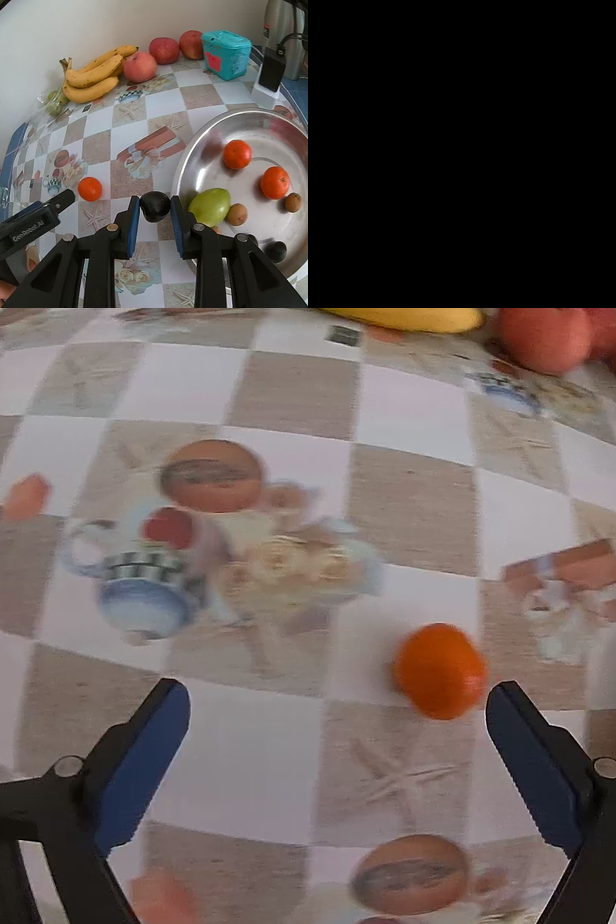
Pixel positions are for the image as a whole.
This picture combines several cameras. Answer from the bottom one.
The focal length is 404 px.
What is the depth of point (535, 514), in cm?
19.9
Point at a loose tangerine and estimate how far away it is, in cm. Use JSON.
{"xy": [438, 671], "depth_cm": 13.5}
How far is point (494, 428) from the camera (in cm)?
21.6
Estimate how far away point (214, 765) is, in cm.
13.8
